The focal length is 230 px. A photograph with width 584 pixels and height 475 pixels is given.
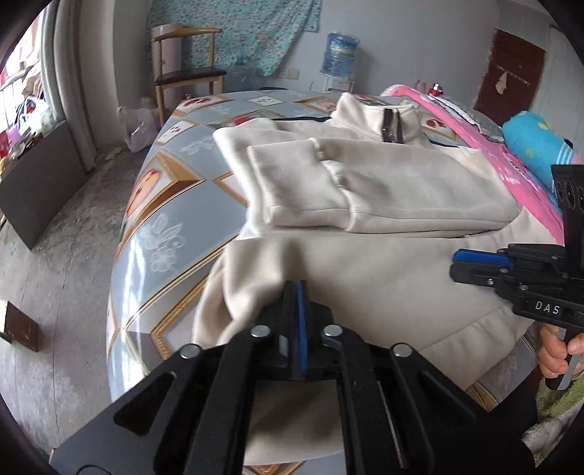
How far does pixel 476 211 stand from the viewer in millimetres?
203

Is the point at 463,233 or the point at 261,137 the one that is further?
the point at 261,137

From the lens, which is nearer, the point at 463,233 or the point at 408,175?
the point at 463,233

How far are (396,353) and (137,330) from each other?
0.474ft

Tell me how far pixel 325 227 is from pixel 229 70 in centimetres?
170.0

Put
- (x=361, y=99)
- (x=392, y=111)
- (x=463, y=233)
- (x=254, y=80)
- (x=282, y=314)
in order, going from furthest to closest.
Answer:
(x=254, y=80)
(x=361, y=99)
(x=392, y=111)
(x=463, y=233)
(x=282, y=314)

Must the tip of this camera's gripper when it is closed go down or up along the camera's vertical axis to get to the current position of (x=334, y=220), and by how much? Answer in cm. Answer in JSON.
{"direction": "up", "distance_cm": 4.4}

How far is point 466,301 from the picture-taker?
133 mm

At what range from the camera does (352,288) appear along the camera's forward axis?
0.135 meters

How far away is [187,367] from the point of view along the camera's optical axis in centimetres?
5.8

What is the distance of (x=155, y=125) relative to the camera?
1.063 metres

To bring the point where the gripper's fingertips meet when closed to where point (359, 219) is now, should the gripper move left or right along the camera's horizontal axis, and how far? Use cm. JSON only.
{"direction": "right", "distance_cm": 5.0}

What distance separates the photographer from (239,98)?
1.328ft

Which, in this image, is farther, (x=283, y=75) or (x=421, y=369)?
(x=283, y=75)

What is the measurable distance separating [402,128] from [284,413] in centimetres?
40.3

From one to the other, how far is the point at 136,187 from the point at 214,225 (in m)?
0.158

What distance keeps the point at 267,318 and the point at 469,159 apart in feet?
1.520

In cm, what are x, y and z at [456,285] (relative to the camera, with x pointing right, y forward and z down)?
(13.3, 14.4, 4.3)

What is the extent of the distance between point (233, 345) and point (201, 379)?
0.018 metres

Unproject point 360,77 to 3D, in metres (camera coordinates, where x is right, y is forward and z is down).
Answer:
(0.610, 1.620, -1.415)

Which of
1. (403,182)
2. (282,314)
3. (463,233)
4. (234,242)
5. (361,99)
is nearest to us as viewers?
(282,314)

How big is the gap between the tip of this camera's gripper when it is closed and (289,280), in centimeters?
1.4

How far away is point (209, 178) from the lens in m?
0.208

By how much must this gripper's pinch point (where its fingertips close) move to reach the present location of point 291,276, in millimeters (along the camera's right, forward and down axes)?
(-1, 1, -9)

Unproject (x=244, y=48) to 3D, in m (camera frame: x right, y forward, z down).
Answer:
(-0.384, 1.291, -1.448)

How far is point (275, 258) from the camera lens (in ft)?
0.437

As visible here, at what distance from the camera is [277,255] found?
5.31 inches
